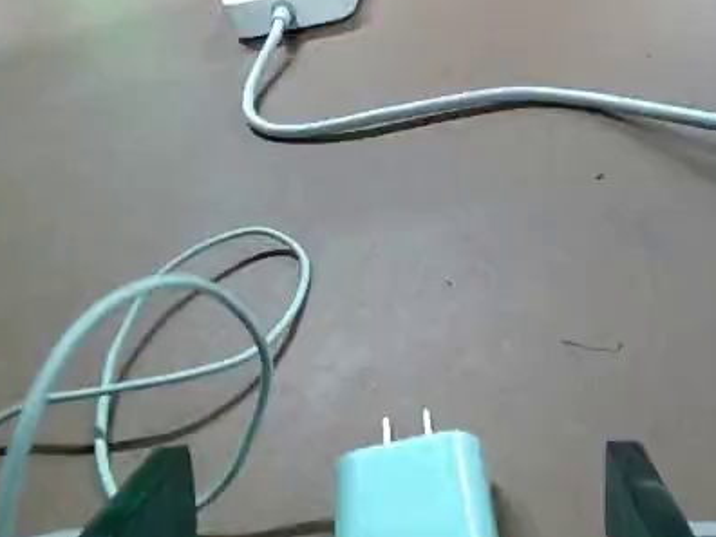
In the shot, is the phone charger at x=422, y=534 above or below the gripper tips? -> below
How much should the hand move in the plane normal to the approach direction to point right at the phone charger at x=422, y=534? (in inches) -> right 0.1 in and down 1.2 in
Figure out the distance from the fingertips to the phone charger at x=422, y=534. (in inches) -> approximately 1.3 in
